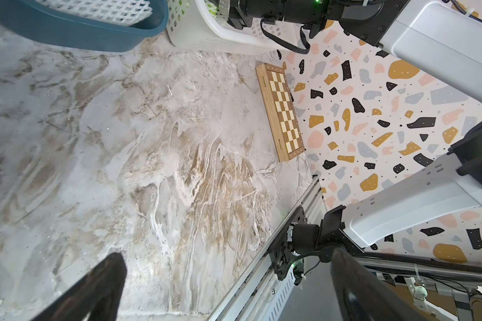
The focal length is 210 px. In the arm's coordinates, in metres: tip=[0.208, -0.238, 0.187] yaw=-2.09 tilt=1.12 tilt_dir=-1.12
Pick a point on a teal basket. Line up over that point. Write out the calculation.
Teal basket: at (37, 22)
Going straight down, the gripper lands at: (93, 246)
Error right in the picture: about -0.090 m
Error up in the picture: about 0.159 m
Picture right, in the arm's axes = (cos(yaw), sin(yaw)) = (cos(-2.09), sin(-2.09)) = (-0.496, -0.868)
Picture up, in the arm's axes = (-sin(yaw), cos(yaw)) = (0.868, -0.496)
Move = error right * picture right + error up * picture up = -0.090 * (-0.496, -0.868) + 0.159 * (0.868, -0.496) = (0.183, -0.001) m
Target = tip + move = (0.208, -0.238) + (0.183, -0.001) = (0.391, -0.239) m
Length of the move = sqrt(0.183^2 + (-0.001)^2) = 0.183 m
Already lined up (within 0.02 m)? 0.183 >= 0.02, so no
